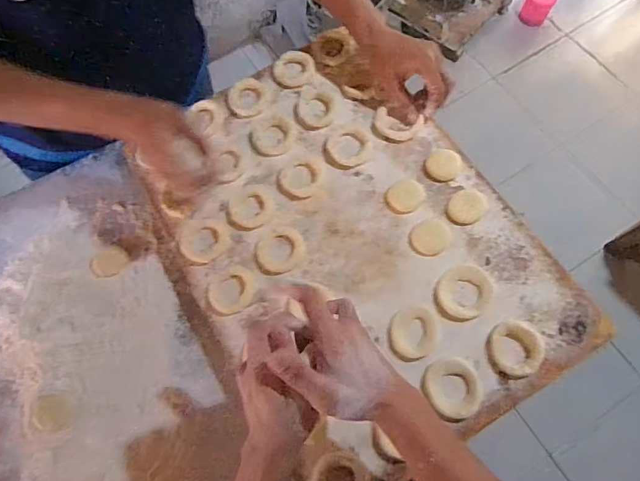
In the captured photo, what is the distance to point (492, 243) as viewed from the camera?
1.847 ft

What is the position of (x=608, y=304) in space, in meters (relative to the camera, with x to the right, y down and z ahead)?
(1.044, 0.232, 1.547)

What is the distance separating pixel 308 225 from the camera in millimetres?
594

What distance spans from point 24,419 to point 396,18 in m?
1.86

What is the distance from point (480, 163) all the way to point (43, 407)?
185.2cm

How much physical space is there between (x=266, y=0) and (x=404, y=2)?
581 mm

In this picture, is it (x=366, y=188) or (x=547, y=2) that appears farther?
(x=547, y=2)

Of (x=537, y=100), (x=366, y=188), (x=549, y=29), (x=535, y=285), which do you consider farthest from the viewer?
(x=549, y=29)

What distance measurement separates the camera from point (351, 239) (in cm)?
58.6

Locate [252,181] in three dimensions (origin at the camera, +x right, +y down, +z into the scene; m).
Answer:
(-0.098, -0.085, 0.626)

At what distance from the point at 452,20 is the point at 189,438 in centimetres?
192.6

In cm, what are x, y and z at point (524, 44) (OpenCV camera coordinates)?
(89.0, -85.6, 189.9)

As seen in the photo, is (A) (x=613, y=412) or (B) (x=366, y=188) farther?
(A) (x=613, y=412)

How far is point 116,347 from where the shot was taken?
57.3 cm

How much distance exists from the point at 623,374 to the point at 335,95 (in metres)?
1.46

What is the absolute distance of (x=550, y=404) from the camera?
1669 millimetres

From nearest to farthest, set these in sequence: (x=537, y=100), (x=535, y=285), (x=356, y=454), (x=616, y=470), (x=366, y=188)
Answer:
(x=356, y=454), (x=535, y=285), (x=366, y=188), (x=616, y=470), (x=537, y=100)

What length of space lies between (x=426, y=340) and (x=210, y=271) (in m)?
0.29

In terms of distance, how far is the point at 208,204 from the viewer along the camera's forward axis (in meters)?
0.62

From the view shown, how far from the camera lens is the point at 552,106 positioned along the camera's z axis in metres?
1.74

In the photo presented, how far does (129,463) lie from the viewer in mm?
523

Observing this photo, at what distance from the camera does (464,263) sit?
551 mm

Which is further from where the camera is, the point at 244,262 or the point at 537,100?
the point at 537,100
